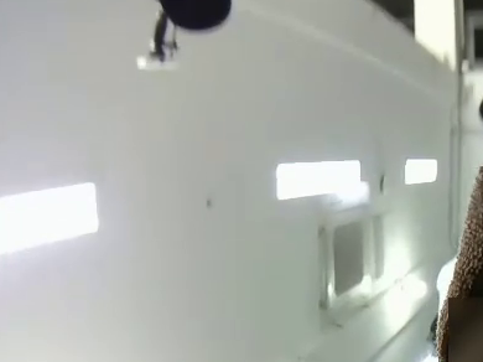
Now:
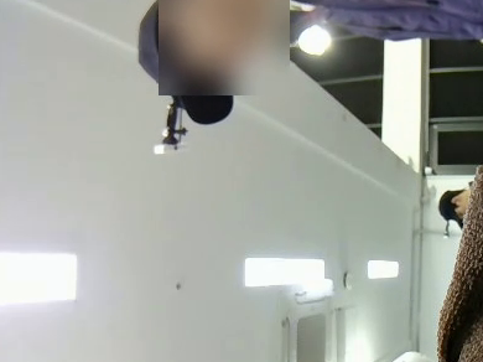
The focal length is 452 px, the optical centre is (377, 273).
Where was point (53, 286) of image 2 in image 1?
[73, 222]
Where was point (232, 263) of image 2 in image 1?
[262, 176]
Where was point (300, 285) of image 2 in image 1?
[335, 194]
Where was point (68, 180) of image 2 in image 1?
[78, 111]
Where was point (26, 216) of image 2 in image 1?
[36, 155]
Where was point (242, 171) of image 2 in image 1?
[266, 79]
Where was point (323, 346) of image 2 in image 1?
[361, 254]
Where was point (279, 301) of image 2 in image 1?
[314, 212]
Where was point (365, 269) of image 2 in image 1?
[402, 173]
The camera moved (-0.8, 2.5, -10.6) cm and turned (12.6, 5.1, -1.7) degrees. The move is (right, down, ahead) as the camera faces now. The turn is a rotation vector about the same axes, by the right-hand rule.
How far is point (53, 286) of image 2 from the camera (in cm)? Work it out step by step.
In image 1: (73, 222)
Lens distortion: too large to triangulate
Depth ≈ 137.9 cm
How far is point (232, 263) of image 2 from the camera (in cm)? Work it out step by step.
In image 1: (262, 176)
Lens distortion: small
Without the rotation = (262, 176) rotated by (-12.6, -5.1, 1.7) degrees = (223, 272)
Shift in x = 223 − 232 = -9 px, too small to triangulate
Depth ≈ 243.0 cm
